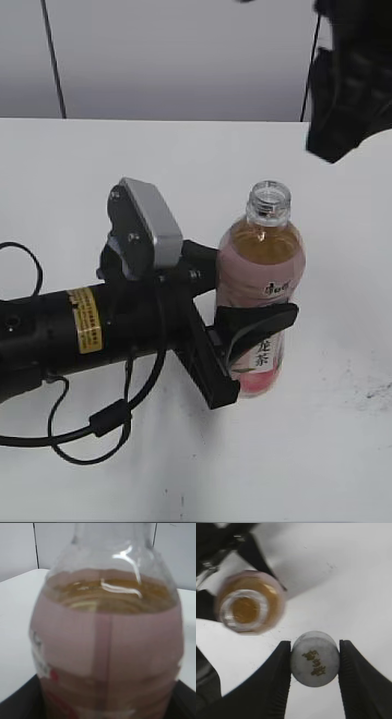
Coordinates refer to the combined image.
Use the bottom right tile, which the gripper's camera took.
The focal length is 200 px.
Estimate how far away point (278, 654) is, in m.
0.098
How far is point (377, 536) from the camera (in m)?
0.367
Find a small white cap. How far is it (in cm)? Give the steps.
Position in the image: (315, 658)
Opposite edges: (315, 631), (315, 687)
Size in the image = 687 - 631 = 56 px
True size ≈ 3.2 cm
Depth = focal length * true size / size in the image = 200 * 3.2 / 56 = 11.4 cm
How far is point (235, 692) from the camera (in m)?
0.070
